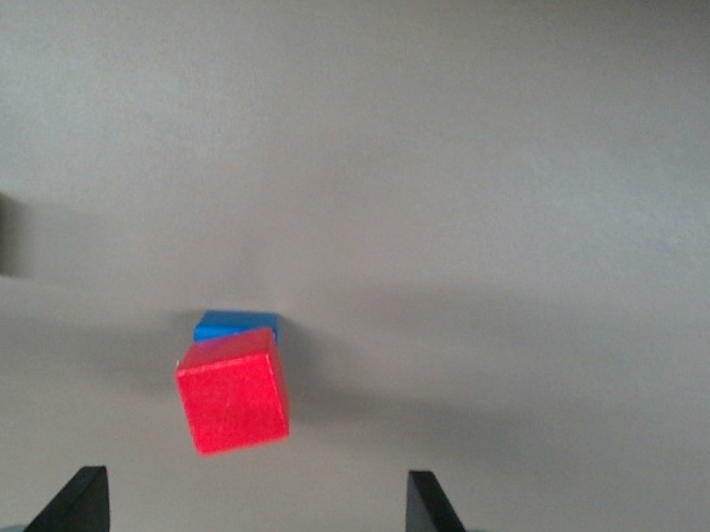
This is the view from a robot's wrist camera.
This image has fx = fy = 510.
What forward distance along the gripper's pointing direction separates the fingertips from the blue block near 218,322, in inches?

6.1 in.

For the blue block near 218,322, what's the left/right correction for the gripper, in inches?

Left 1.4 in.

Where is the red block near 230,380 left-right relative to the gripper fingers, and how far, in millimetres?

Left 22 mm.

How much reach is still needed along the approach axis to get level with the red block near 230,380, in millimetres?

99 mm.

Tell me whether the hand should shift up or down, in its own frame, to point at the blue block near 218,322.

Up.

